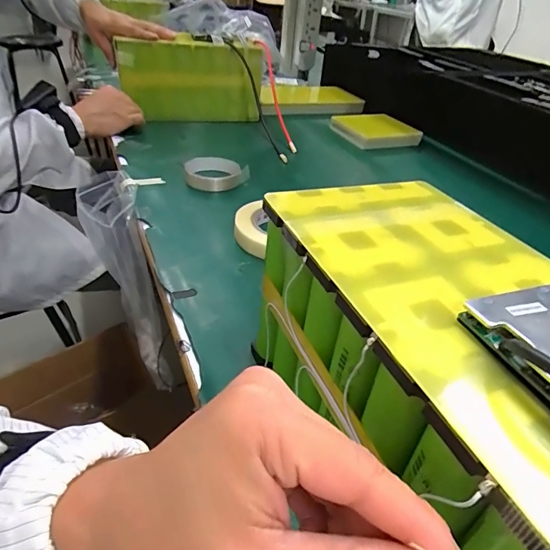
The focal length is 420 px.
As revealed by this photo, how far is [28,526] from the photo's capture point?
16.5cm

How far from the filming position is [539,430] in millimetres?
151

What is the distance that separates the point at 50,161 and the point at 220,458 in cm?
68.2

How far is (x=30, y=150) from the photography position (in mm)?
647

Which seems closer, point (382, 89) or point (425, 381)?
point (425, 381)

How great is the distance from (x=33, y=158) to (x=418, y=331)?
2.197 ft

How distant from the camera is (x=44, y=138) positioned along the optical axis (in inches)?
25.50

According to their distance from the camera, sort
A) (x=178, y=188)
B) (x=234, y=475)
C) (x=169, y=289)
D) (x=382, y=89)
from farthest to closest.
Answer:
(x=382, y=89), (x=178, y=188), (x=169, y=289), (x=234, y=475)

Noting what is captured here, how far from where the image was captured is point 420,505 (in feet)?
0.450

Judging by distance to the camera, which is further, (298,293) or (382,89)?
(382,89)

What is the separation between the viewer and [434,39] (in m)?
1.663

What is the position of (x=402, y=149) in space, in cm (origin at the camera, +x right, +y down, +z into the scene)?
(26.6, -26.2, 87.9)

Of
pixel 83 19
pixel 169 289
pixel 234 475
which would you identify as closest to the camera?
pixel 234 475

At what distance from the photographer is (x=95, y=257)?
2.690 ft

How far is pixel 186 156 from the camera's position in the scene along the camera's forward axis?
68.5cm

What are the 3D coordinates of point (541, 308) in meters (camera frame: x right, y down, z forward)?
(0.120, 0.015, 0.190)

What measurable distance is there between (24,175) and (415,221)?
62.6 centimetres

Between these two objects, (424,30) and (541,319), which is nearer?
(541,319)

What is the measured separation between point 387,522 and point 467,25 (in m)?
1.972

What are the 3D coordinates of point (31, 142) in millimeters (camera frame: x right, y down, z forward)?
(-369, -201, 641)

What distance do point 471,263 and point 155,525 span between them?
0.204 m

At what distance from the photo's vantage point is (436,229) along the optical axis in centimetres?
27.0

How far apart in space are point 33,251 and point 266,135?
491mm
